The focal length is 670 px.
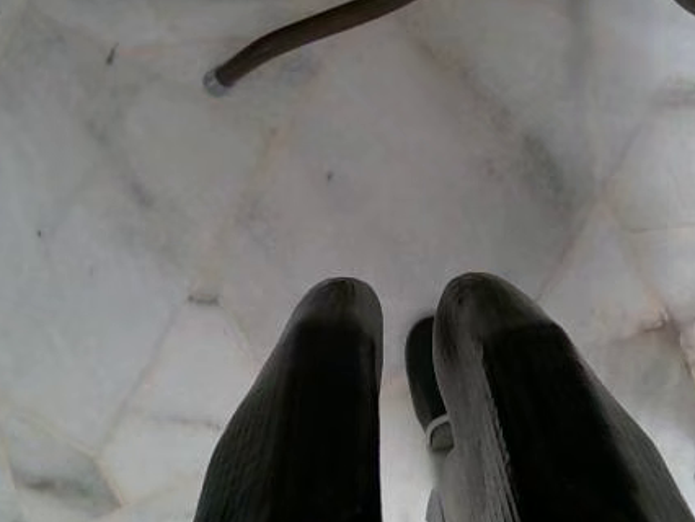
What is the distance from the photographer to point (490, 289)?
0.084 metres

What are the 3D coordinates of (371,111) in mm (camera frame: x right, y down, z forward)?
(24, -154, 679)

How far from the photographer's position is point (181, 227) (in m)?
0.697

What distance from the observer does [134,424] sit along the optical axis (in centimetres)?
69.1

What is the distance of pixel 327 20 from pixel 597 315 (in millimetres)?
377

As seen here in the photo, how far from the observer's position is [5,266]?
72.0 centimetres

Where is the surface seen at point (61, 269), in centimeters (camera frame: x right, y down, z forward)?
(-30.6, 1.0, 71.1)

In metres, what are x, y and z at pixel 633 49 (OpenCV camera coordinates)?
(0.286, -0.211, 0.651)

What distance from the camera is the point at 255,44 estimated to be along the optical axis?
2.043ft

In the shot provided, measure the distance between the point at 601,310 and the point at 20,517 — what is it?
0.635 meters

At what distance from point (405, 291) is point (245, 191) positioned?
0.640ft

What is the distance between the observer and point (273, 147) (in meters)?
0.689

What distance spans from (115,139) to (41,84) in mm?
111

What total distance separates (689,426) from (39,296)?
0.672 metres

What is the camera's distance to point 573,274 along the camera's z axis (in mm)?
645

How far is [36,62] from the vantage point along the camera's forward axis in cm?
73.5

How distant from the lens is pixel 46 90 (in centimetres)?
72.9

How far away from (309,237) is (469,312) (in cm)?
60.4
